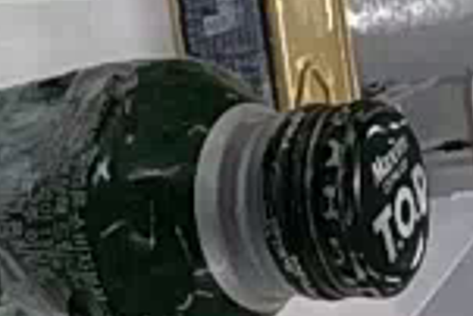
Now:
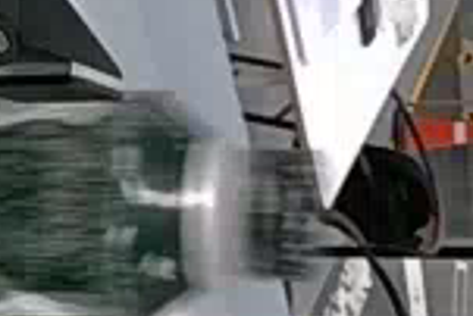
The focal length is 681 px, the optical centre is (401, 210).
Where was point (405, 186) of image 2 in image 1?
out of view
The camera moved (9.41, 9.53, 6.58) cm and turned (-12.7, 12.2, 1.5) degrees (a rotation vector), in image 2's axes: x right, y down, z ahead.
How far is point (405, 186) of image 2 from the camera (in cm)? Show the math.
In image 1: out of view, so can't triangulate
Depth ≈ 176.1 cm
